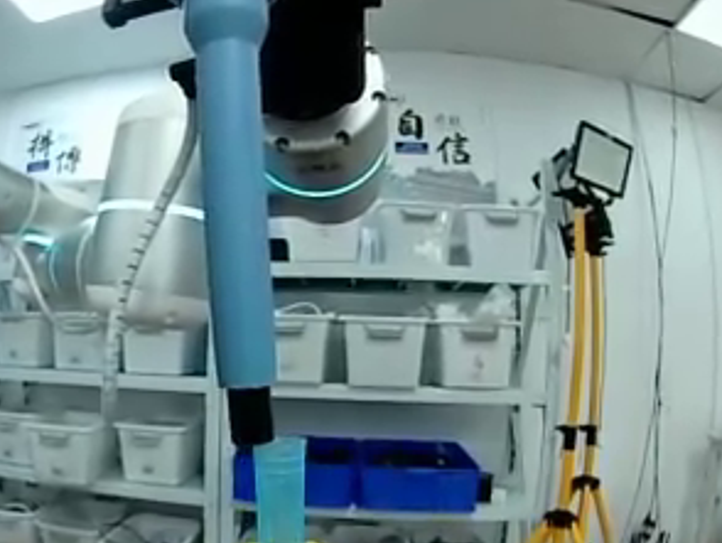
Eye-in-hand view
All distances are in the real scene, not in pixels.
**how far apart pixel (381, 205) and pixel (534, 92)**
Looks like 4.2 ft.

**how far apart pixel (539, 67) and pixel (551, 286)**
Looks like 4.7 ft.

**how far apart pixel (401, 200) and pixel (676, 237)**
Looks like 5.0 ft.

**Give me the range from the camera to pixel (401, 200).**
The camera is 7.8 ft from pixel (401, 200).

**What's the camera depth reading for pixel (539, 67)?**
That's 8.4 ft.

